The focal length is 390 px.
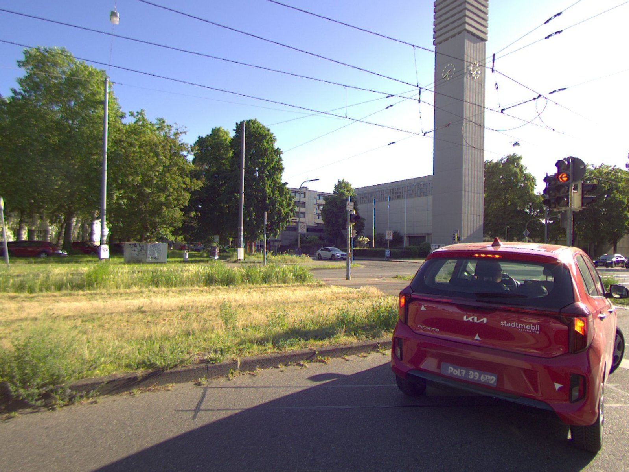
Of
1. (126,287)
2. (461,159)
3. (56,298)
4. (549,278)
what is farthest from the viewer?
(461,159)

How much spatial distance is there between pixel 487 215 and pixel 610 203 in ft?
56.5

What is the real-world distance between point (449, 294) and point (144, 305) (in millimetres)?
6465

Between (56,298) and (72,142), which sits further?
(72,142)

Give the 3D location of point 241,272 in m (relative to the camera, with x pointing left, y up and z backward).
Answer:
(2.43, -1.18, -12.92)

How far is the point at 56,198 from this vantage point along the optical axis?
1616 inches

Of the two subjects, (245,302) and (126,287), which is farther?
(126,287)

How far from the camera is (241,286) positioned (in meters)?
11.3

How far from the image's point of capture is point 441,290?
3198 mm

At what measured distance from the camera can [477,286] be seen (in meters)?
3.09

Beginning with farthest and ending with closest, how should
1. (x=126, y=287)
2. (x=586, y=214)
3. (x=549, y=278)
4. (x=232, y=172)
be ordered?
(x=586, y=214)
(x=232, y=172)
(x=126, y=287)
(x=549, y=278)

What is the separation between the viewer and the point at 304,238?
7346cm

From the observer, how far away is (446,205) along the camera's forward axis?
2170 inches

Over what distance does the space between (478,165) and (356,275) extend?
45830mm

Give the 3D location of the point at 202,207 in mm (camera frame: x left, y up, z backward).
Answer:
(13905, 3396, -48060)

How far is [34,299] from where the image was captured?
8.20 meters

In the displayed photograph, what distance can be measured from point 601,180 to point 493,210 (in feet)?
50.4

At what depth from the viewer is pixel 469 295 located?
311 centimetres

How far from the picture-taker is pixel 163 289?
34.1 ft

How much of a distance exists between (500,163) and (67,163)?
61.8 meters

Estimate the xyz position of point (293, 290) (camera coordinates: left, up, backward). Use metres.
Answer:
(0.55, -1.38, -10.18)

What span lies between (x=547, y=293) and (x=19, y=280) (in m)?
11.4

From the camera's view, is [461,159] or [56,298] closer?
[56,298]
